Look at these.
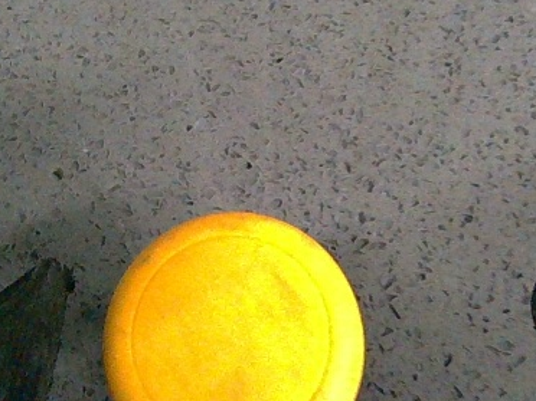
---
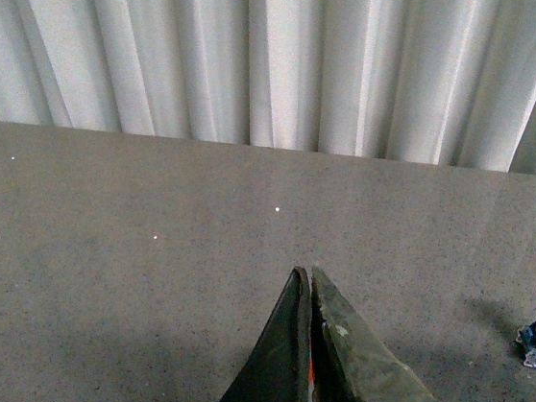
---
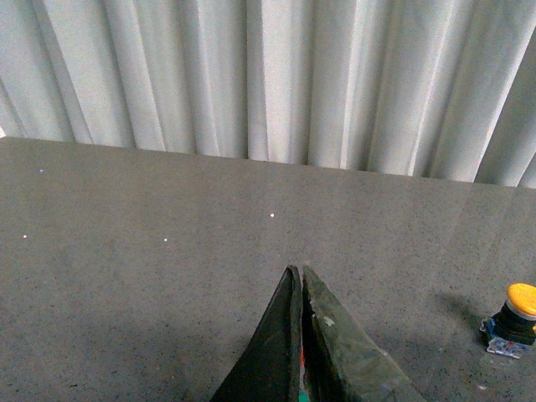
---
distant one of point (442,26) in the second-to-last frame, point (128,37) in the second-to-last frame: point (128,37) in the second-to-last frame
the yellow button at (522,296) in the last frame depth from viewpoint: 31.7cm
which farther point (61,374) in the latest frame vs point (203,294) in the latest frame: point (203,294) in the latest frame
